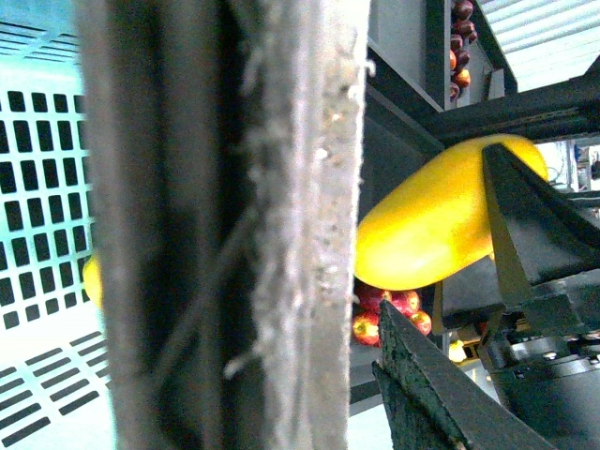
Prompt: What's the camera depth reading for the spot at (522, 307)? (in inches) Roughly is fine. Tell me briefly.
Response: I'd say 6 in.

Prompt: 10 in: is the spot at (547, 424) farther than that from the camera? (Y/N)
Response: N.

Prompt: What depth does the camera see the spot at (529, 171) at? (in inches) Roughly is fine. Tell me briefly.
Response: Estimated at 6 in.

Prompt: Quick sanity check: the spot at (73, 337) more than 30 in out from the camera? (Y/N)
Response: N.

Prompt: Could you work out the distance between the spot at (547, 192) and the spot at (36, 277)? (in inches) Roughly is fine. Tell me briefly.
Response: 13 in

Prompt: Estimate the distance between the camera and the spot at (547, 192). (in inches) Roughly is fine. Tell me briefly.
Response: Estimated at 6 in.

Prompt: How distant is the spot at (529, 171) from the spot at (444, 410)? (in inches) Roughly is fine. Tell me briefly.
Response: 5 in

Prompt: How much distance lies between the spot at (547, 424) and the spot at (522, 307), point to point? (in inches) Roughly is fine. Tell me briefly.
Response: About 2 in.

